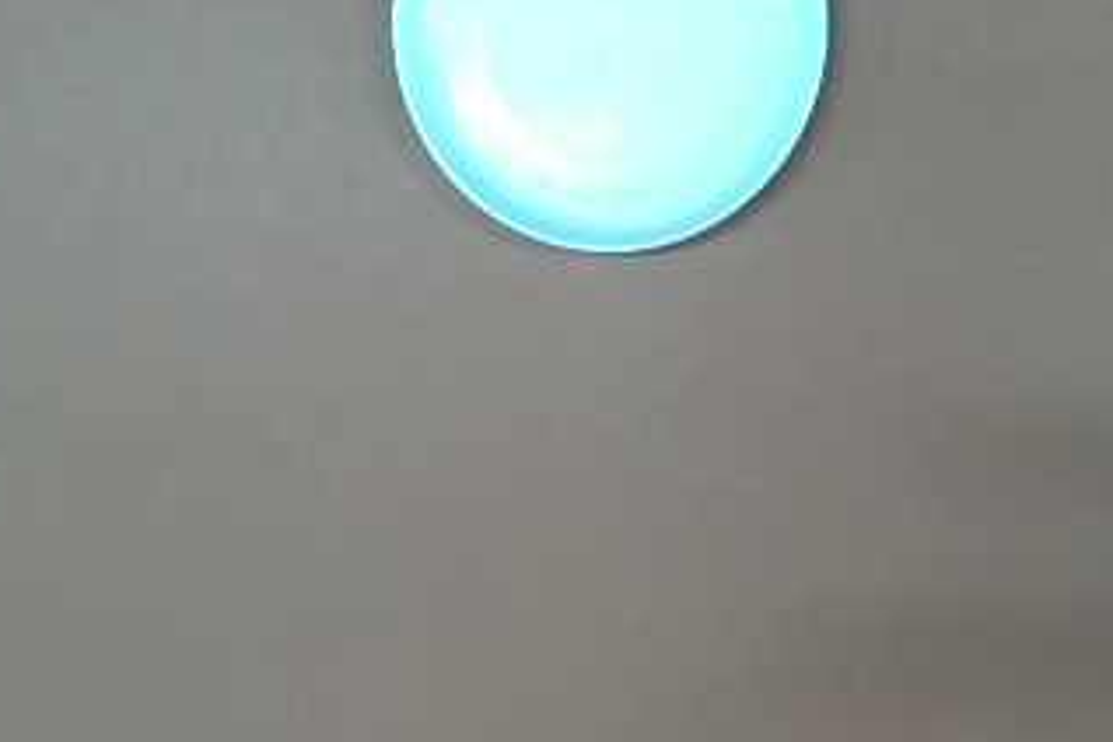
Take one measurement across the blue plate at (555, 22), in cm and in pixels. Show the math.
Physical size ~ 18.5 cm
Endpoints: (393, 22), (827, 22)
Apparent size = 827 - 393 = 434 px
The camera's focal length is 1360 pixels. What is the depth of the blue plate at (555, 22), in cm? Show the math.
Distance = focal length * physical size / apparent size = 1360 * 18.5 / 434 = 58.0 cm
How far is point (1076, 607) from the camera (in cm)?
63.6
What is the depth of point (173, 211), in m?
0.61
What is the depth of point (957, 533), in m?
0.63
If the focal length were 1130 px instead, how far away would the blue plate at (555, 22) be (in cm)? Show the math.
Distance = focal length * physical size / apparent size = 1130 * 18.5 / 434 = 48.2 cm
